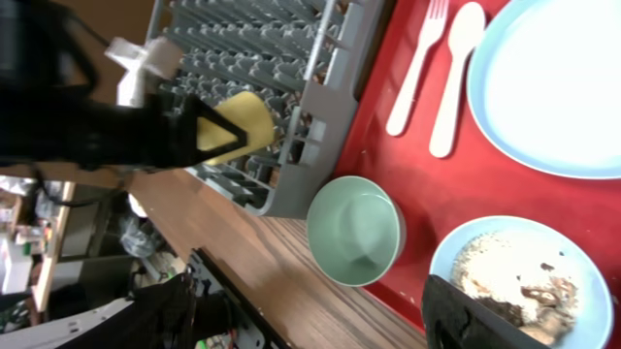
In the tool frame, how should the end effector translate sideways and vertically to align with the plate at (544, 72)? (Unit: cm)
21.2 centimeters right and 3.8 centimeters up.
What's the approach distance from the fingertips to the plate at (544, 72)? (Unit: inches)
8.8 inches.
